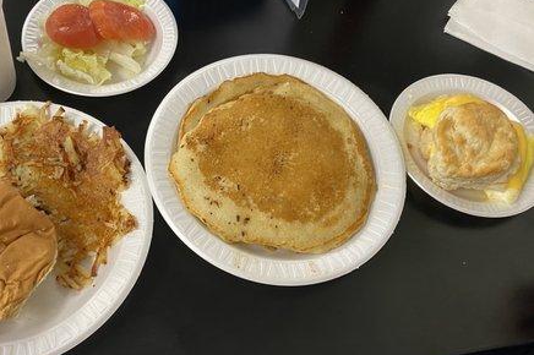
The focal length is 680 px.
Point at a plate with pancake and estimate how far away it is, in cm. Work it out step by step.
Position in the image: (274, 169)
Opposite edges: (152, 120), (397, 218)
Apparent span = √((397 - 152)² + (218 - 120)²) = 264 px
Actual span ≈ 22.4 cm
Distance from the camera = focal length × actual span / apparent span = 680 × 22.4 / 264 = 57.7 cm
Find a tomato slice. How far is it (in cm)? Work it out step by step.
Position in the image: (120, 21)
Opposite edges: (90, 10), (154, 33)
Apparent span = √((154 - 90)² + (33 - 10)²) = 68 px
Actual span ≈ 6.5 cm
Distance from the camera = focal length × actual span / apparent span = 680 × 6.5 / 68 = 65.0 cm
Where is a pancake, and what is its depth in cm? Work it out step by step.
Position in the image: (277, 170)
Opposite edges: (172, 158), (372, 183)
Apparent span = √((372 - 172)² + (183 - 158)²) = 202 px
Actual span ≈ 17.1 cm
Distance from the camera = focal length × actual span / apparent span = 680 × 17.1 / 202 = 57.6 cm
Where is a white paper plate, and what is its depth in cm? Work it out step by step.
Position in the image: (255, 255)
Opposite edges: (147, 132), (397, 218)
Apparent span = √((397 - 147)² + (218 - 132)²) = 264 px
Actual span ≈ 22.4 cm
Distance from the camera = focal length × actual span / apparent span = 680 × 22.4 / 264 = 57.7 cm
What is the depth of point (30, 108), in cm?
58.4
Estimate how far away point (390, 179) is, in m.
0.589
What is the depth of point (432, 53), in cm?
70.0
